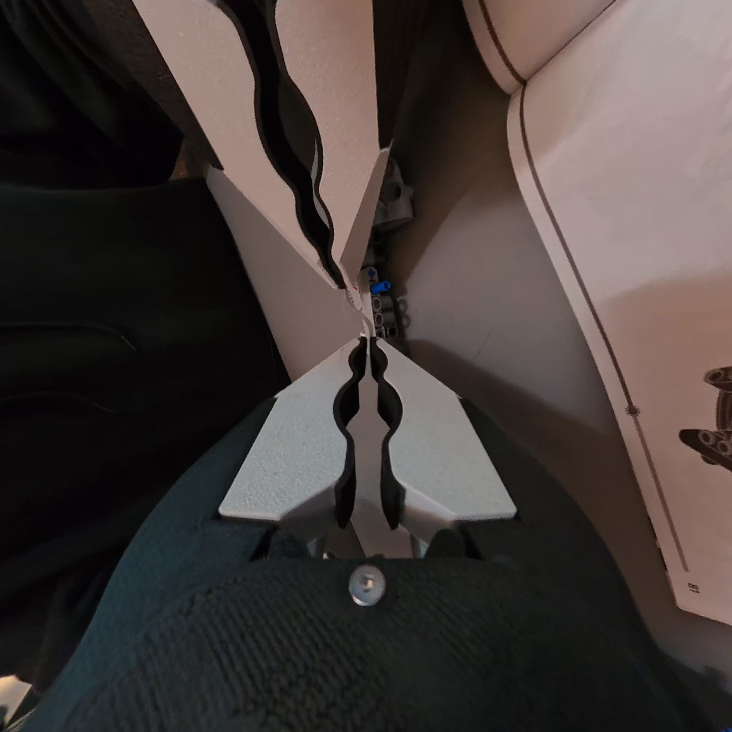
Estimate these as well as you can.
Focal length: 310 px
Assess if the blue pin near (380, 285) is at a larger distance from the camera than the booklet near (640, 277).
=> Yep
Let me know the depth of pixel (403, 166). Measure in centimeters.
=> 14.8
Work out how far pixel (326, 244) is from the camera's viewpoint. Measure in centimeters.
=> 13.4
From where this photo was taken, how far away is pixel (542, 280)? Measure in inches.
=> 4.6
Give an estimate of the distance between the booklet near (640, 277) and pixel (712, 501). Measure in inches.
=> 3.0
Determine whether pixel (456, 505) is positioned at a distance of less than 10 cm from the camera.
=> Yep
